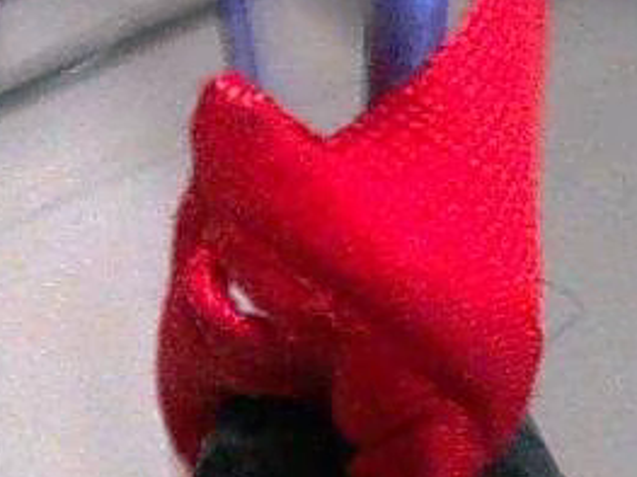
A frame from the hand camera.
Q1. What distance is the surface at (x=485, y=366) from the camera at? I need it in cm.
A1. Looks like 6.1 centimeters.

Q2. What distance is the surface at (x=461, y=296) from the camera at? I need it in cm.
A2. Looks like 6.0 centimeters.

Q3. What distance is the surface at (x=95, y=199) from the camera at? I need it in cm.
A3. Looks like 89.6 centimeters.

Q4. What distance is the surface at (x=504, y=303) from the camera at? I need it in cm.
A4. Looks like 6.2 centimeters.

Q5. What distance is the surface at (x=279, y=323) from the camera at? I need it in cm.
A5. Looks like 6.5 centimeters.

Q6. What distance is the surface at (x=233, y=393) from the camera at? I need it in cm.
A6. Looks like 7.2 centimeters.

